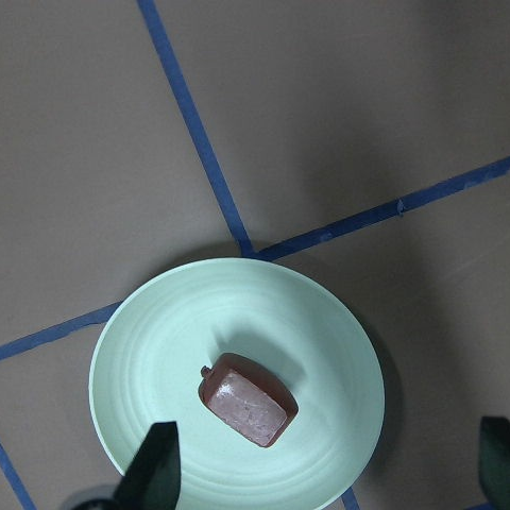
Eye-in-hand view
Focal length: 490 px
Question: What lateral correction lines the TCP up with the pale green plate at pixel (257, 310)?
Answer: left 3.4 cm

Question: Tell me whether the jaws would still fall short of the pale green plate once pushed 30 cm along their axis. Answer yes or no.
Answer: no

